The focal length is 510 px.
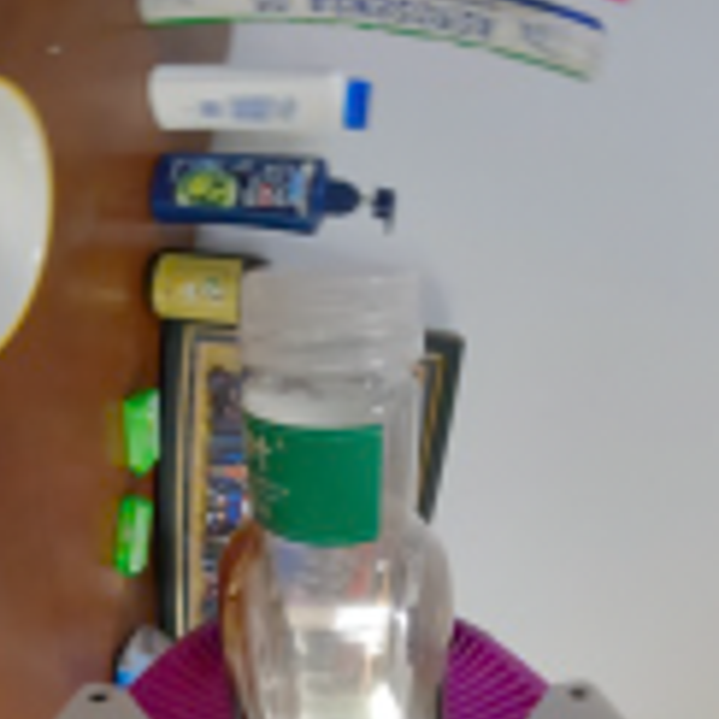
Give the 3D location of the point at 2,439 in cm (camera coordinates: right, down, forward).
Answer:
(-23.0, 4.5, 27.2)

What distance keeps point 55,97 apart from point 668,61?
81.6cm

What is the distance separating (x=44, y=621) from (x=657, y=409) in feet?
2.612

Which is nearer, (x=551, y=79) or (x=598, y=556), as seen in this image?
(x=551, y=79)

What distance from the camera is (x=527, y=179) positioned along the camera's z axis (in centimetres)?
62.5

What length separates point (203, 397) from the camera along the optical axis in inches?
22.74

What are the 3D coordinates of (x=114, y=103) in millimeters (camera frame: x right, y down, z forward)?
(-194, -215, 346)

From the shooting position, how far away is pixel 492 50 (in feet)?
1.185

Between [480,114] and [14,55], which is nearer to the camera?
[14,55]

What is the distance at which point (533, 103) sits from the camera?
607mm

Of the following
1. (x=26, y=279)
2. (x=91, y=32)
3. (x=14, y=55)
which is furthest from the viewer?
(x=91, y=32)

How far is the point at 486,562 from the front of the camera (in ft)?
2.342

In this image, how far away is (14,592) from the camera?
0.278m

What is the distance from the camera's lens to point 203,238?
633mm

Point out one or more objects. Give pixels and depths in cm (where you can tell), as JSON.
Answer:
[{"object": "blue cap", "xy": [362, 103], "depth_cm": 42.7}, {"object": "clear plastic water bottle", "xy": [338, 556]}]

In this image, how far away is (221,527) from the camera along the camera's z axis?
602mm

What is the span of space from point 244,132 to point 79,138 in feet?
1.084

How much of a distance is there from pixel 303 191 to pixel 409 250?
0.722 feet
